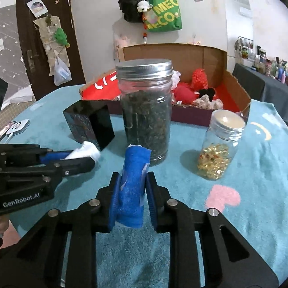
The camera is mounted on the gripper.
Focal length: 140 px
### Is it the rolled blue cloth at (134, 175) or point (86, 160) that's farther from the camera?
Point (86, 160), by depth.

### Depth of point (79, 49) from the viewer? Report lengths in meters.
About 1.345 m.

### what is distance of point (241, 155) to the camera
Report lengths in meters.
Roughly 0.179 m.

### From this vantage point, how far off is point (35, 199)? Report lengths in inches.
Its depth is about 2.7 in.

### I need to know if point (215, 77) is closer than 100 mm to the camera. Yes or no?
No.

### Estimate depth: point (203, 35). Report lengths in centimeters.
Close to 88.3 cm.

